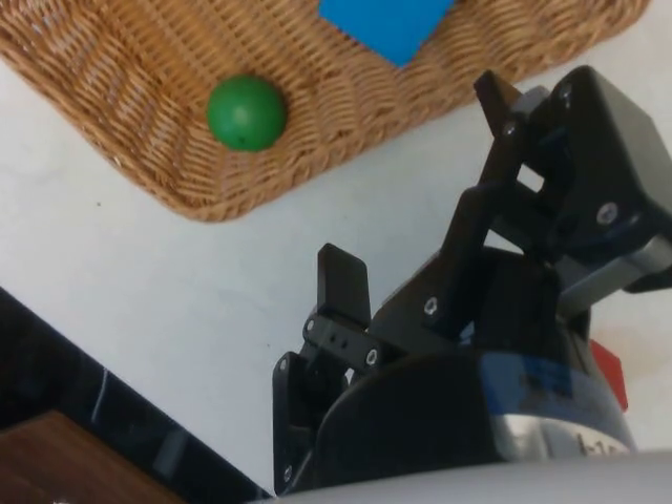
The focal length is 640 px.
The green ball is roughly 5 cm across.
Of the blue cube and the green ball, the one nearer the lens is the blue cube.
